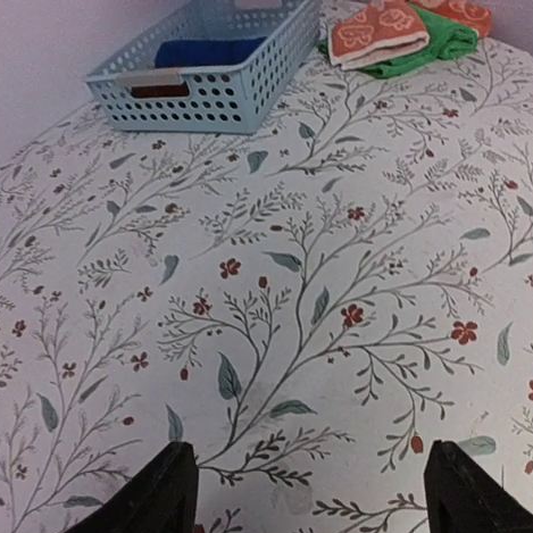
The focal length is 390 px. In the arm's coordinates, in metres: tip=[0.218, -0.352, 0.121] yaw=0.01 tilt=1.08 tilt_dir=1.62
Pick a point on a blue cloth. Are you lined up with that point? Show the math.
Blue cloth: pixel (178, 53)
Spot straight below the gripper: (325, 488)
Gap right in the picture ≈ -0.158 m
Gap up in the picture ≈ 0.415 m
Picture right, in the arm's axes = (cos(yaw), sin(yaw)) = (cos(0.01), sin(0.01)) = (1.000, 0.010)
Picture up, in the arm's axes = (-sin(yaw), cos(yaw)) = (-0.010, 1.000)
Move = gap right × picture right + gap up × picture up = -0.158 × (1.000, 0.010) + 0.415 × (-0.010, 1.000) = (-0.162, 0.413) m
Goal = tip + move = (0.218, -0.352) + (-0.162, 0.413) = (0.056, 0.061) m
Distance to move = √((-0.162)² + 0.413²) = 0.444 m
Lined up (within 0.02 m)? 0.444 ≥ 0.02, so no
